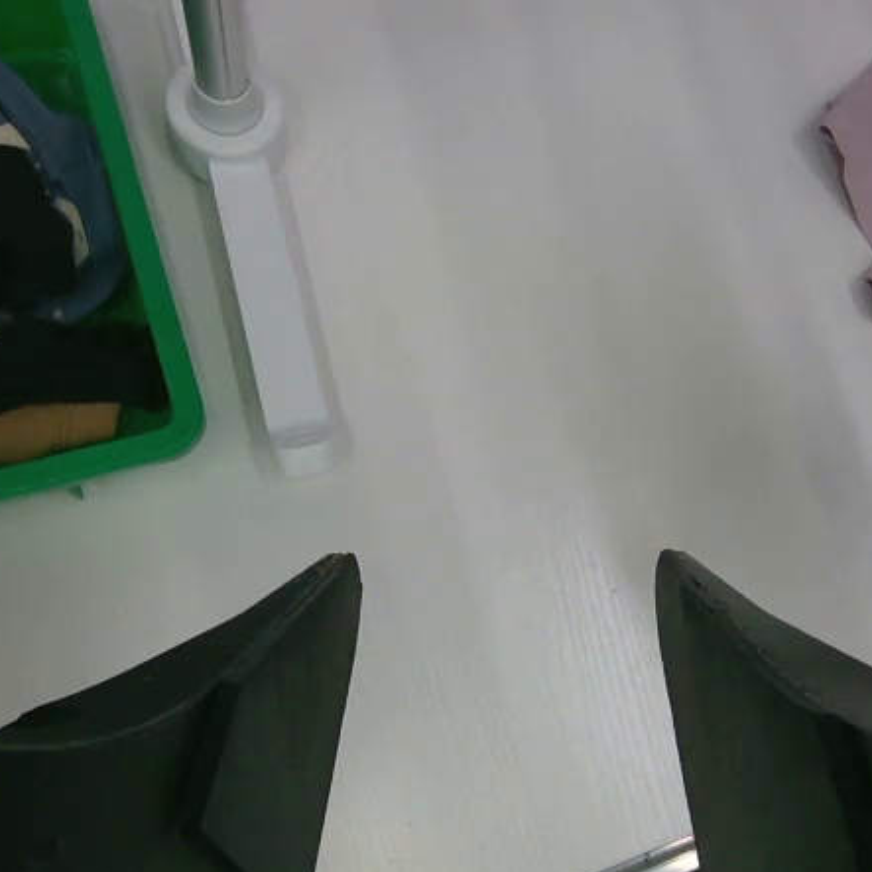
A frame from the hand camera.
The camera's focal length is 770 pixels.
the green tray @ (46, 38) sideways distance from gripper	Left 22.7 cm.
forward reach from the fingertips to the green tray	31.9 cm.
